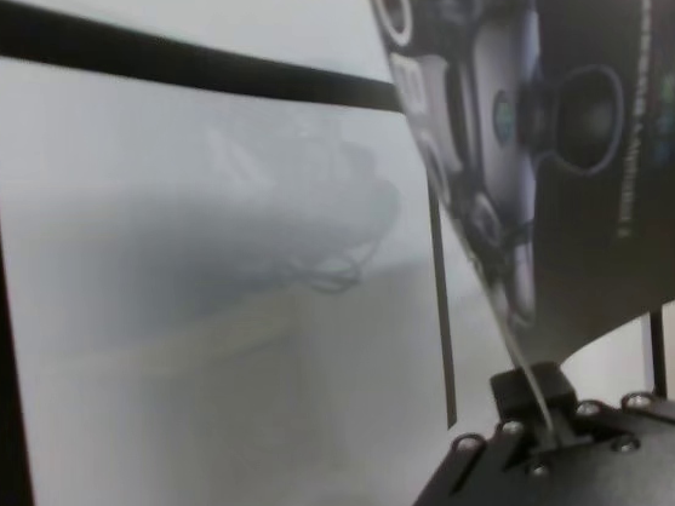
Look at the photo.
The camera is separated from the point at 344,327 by 33cm.
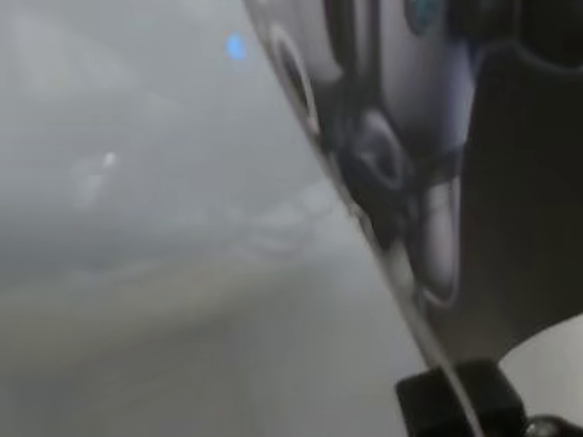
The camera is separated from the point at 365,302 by 44cm.
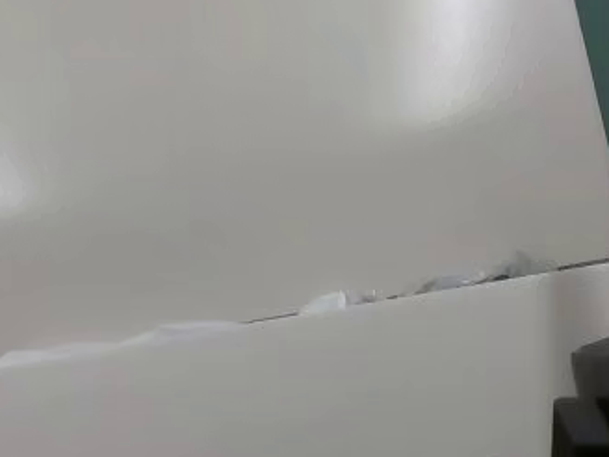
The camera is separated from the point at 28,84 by 142cm.
